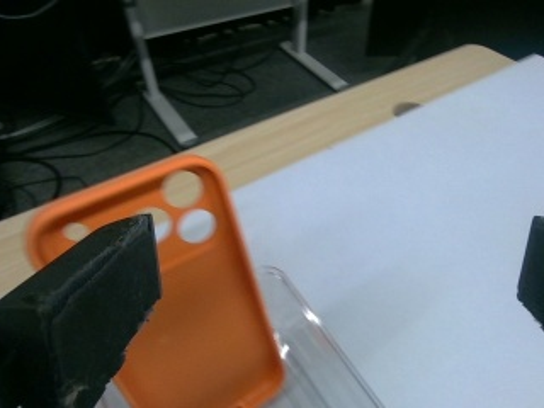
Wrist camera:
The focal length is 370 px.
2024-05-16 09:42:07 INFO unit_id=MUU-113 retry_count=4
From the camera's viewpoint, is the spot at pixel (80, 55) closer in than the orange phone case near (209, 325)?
No.

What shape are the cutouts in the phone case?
The cutouts are round.

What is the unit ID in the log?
MUU-113

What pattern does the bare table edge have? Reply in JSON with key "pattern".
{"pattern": "light wood grain"}

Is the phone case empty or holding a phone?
The phone case is empty.

